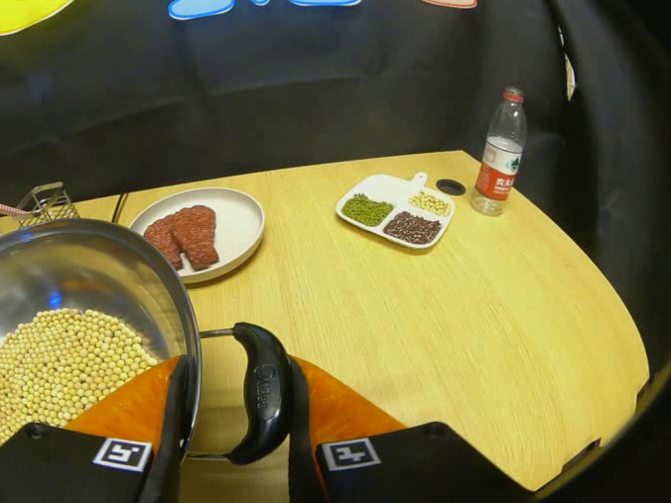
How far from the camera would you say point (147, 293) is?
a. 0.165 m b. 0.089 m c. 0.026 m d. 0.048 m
a
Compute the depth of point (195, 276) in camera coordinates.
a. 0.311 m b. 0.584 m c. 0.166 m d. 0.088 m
a
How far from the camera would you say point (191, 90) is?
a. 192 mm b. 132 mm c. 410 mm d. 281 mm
c
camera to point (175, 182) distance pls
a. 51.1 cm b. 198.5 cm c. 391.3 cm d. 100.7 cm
a
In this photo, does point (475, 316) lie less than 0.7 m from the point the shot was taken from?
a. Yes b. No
a
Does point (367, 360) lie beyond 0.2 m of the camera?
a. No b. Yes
b
